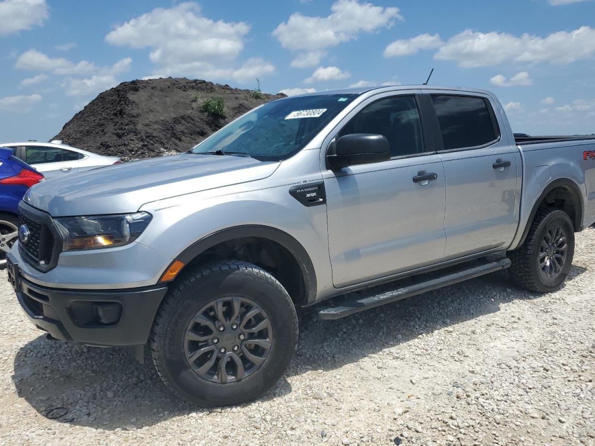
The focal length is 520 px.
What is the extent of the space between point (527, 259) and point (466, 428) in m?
2.45

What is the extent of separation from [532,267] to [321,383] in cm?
260

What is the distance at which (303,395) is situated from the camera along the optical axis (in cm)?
338

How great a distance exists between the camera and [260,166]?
10.9 ft

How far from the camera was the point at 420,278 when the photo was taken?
177 inches

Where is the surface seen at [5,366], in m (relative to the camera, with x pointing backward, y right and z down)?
(-3.86, -2.15, 1.06)

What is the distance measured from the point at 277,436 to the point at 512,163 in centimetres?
313

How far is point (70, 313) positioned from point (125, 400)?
0.81 metres

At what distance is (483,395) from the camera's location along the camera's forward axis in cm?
331

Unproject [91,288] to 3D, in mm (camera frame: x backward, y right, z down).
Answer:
(-2824, -1107, 350)

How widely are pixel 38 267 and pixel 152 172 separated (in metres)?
0.87

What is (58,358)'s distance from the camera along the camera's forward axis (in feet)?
12.9

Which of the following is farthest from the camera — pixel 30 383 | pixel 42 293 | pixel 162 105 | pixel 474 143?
pixel 162 105

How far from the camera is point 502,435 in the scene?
2.91 m

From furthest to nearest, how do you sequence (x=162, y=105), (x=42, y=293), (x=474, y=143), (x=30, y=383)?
(x=162, y=105) > (x=474, y=143) > (x=30, y=383) > (x=42, y=293)

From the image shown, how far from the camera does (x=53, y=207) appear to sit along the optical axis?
119 inches

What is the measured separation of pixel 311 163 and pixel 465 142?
5.49 feet

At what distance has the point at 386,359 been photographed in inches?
152

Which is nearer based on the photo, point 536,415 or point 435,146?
point 536,415

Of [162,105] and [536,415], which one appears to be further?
[162,105]

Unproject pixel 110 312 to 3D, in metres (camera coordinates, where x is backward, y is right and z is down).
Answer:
(-2.86, -1.02, 0.49)

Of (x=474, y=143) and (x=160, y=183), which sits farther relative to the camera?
(x=474, y=143)

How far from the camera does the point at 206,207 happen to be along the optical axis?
117 inches
